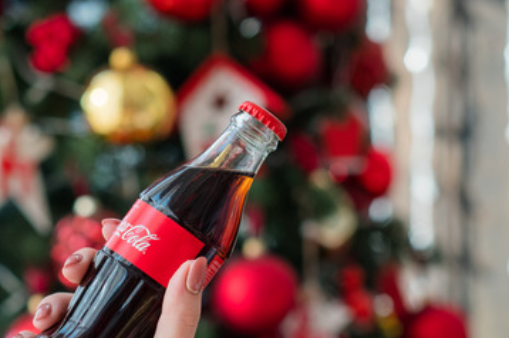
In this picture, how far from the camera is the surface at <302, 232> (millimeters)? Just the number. 1232
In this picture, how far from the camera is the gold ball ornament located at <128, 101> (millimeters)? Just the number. 1086
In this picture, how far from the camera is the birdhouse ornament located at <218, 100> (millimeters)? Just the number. 1141
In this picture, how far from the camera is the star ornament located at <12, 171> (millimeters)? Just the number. 1131
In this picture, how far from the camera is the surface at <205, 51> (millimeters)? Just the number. 1166
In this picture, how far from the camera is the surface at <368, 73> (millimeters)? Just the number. 1281
